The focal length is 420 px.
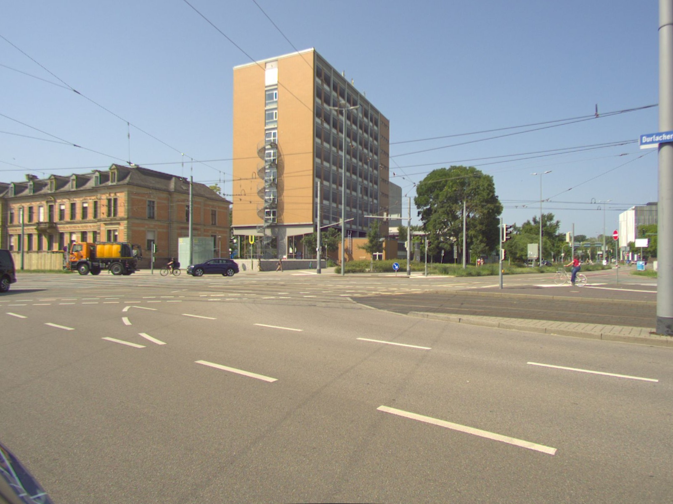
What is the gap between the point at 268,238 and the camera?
258ft

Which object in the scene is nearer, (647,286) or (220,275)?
(647,286)

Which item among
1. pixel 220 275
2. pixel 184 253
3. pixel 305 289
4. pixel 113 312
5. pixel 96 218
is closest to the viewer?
pixel 113 312

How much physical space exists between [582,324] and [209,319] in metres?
8.78

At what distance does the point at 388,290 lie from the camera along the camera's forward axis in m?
21.9

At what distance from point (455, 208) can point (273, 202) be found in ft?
111

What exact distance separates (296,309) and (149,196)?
170ft

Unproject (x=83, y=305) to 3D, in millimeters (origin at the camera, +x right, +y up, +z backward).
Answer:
(-8541, -1751, -14162)

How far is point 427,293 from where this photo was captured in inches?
772

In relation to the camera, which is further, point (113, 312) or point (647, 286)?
point (647, 286)

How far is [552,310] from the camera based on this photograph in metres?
13.2

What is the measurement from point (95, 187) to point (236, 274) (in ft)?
110

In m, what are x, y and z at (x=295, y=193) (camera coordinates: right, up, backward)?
(-7.39, 10.24, -75.99)

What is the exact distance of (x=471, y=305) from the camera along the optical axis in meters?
14.6

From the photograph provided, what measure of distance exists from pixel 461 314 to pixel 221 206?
63.8 metres

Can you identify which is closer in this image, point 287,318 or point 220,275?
point 287,318

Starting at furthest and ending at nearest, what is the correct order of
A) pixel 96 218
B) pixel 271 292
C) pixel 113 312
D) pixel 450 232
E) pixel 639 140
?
pixel 450 232 → pixel 96 218 → pixel 271 292 → pixel 113 312 → pixel 639 140

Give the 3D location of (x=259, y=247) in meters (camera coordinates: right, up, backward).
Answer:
(-13.76, 0.77, -75.34)

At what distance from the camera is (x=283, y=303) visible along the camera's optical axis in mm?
14988

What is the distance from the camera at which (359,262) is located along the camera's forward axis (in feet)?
224

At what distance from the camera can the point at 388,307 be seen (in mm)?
13765

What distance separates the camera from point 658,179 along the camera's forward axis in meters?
8.08

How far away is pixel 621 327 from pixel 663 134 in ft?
12.6
